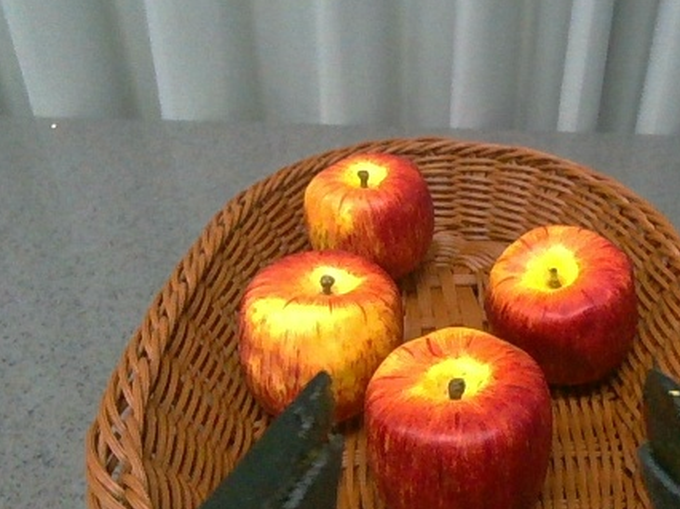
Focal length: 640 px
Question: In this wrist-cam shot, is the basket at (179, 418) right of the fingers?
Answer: no

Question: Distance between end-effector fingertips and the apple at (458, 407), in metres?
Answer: ~0.106 m

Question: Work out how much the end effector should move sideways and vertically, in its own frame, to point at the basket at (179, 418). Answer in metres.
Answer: 0.096 m left, 0.103 m down

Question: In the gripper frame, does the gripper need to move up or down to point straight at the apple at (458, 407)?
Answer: down

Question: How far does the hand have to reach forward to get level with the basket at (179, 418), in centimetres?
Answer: ~9.3 cm

